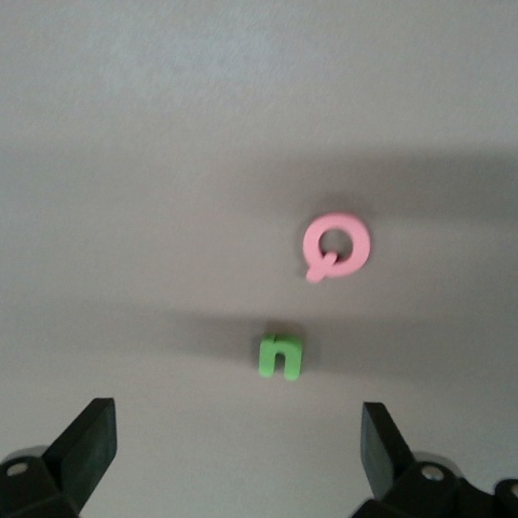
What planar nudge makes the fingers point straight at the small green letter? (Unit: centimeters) You'd go 2.2 centimeters right and 1.2 centimeters up.
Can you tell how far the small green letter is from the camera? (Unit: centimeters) 22.9 centimeters.
